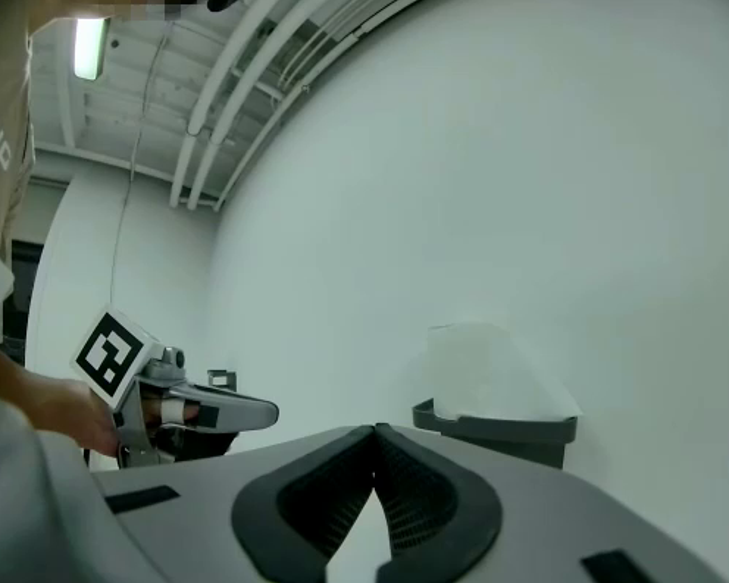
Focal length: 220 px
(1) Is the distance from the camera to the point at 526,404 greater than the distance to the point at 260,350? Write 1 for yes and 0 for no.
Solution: 0
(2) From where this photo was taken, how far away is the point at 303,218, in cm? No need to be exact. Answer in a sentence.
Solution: From the look of it, the point at 303,218 is 66 cm from the camera.
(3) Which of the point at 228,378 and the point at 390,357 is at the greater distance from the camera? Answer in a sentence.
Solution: Looking at the point at 228,378 and the point at 390,357, the one further back is the point at 228,378.
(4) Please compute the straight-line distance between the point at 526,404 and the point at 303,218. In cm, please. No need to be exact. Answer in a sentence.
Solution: The direct distance between the point at 526,404 and the point at 303,218 works out to 69 cm.
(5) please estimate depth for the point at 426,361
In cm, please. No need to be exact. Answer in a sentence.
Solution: The point at 426,361 has a depth from the camera of 31 cm.
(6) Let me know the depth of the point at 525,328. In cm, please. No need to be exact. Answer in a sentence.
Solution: The point at 525,328 sits 23 cm from the camera.
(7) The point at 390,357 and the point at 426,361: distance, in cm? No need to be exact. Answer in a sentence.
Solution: A string stretched from the point at 390,357 to the point at 426,361 would measure 7 cm.
